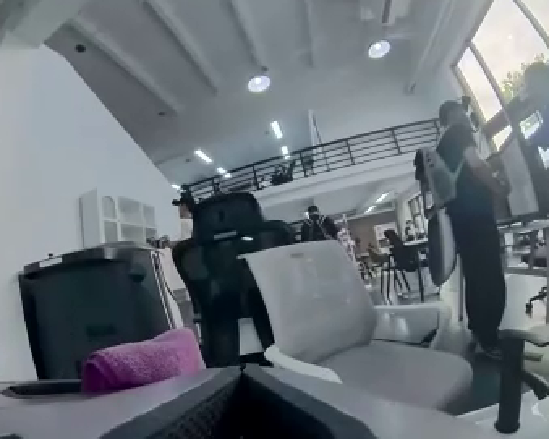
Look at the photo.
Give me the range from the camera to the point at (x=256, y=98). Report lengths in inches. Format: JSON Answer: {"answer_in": 237.8}
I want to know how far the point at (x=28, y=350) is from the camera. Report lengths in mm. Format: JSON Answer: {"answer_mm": 620}
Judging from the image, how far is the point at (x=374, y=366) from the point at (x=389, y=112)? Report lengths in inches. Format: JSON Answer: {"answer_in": 256.4}
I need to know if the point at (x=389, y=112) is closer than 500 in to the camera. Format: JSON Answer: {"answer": true}
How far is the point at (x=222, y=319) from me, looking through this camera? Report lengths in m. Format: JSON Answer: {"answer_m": 0.968}
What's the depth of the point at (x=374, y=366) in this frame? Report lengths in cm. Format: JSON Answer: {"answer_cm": 67.4}
